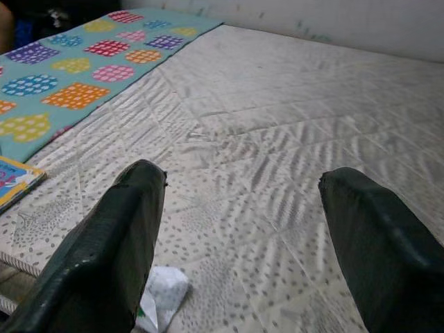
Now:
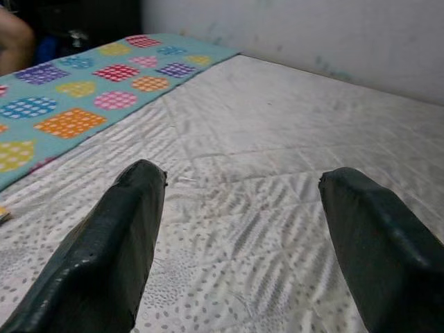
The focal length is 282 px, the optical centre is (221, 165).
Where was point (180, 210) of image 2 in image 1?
[198, 159]
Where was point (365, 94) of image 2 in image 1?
[345, 53]
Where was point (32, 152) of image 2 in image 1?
[48, 124]
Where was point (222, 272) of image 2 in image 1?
[245, 202]
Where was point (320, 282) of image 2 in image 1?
hidden
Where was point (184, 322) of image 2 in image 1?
[222, 239]
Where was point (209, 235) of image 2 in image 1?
[228, 175]
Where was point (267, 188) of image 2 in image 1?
[271, 136]
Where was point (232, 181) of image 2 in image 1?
[238, 133]
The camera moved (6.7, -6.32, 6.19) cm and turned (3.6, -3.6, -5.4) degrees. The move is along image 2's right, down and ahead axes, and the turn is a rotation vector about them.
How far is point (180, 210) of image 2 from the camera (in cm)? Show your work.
Same point in image 1: (198, 159)
Lens distortion: small
Without the rotation = (198, 159) rotated by (-3.6, 3.6, 5.4) degrees = (216, 175)
Parallax in x = 216 - 180 = 36 px
Pixels from centre = 216 - 221 = -5 px
Depth = (focal length * move right - pixels from centre * move ahead) / parallax = (282 * 6.7 - (-5) * 6.19) / 36 = (1889.4 - (-30.95)) / 36 = 1920.35 / 36 = 53.3 cm
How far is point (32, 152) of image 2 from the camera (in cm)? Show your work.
Same point in image 1: (48, 124)
Lens distortion: small
Without the rotation = (48, 124) rotated by (-3.6, 3.6, 5.4) degrees = (76, 128)
Parallax in x = 76 - 32 = 44 px
Pixels from centre = 76 - 221 = -145 px
Depth = (focal length * move right - pixels from centre * move ahead) / parallax = (282 * 6.7 - (-145) * 6.19) / 44 = (1889.4 - (-897.55)) / 44 = 2786.95 / 44 = 63.3 cm
